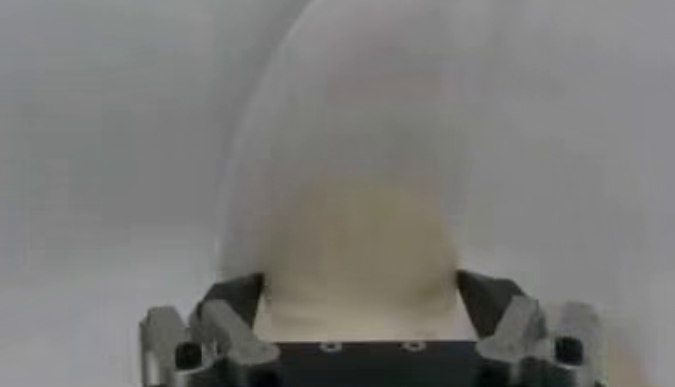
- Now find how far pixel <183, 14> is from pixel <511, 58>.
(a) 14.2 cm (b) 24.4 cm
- a
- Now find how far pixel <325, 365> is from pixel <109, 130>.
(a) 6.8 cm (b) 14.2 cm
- b
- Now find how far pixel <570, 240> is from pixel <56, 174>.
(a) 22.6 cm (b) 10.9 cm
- a
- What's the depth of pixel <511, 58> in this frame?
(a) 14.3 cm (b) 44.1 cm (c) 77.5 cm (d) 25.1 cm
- d
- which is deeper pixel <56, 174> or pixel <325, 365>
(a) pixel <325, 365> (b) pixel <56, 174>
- b
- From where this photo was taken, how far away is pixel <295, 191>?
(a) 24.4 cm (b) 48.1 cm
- a
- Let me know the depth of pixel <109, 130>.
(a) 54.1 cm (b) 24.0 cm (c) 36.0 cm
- b
